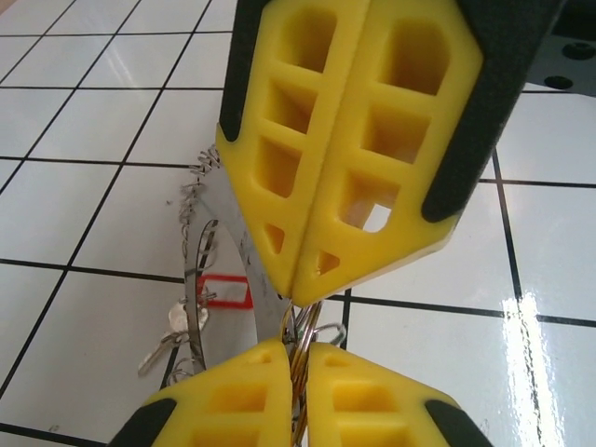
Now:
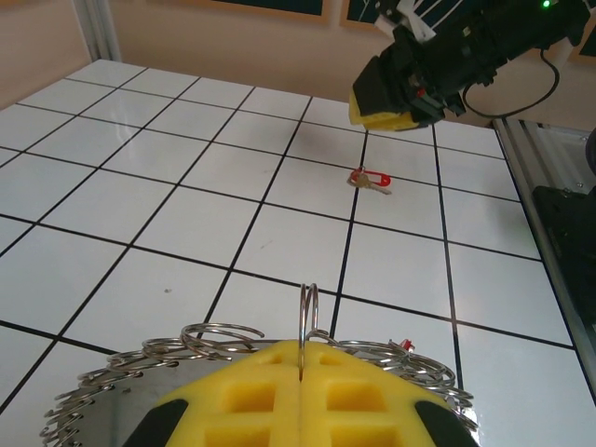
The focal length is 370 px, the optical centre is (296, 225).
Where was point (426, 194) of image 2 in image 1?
hidden
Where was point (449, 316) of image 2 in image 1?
[493, 177]
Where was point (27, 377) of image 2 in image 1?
[46, 309]
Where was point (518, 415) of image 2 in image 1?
[584, 274]
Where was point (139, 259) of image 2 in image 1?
[134, 175]
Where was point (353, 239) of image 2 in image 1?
hidden
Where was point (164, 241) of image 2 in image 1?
[157, 152]
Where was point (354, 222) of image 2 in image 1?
hidden
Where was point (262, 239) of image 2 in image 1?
hidden
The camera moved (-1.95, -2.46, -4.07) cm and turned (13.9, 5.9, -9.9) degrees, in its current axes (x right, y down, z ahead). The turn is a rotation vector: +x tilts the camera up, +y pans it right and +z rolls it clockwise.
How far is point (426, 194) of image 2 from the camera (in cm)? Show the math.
Match in image 1: hidden, so can't triangulate
Estimated depth ≈ 44.3 cm
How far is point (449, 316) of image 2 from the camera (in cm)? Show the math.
Match in image 1: (493, 177)
Lens distortion: small
With the camera's turn undone = (493, 177) rotated by (-13.9, -5.9, 9.9) degrees = (445, 297)
Shift in y = 297 − 316 = -19 px
Pixels from centre = 297 − 225 = 72 px
Depth = (focal length × move down − pixels from centre × move ahead) / shift = (370 × (-2.46) − 72 × (-4.07)) / (-19) = (-910.2 − (-293.04)) / (-19) = -617.16 / (-19) = 32.5 cm
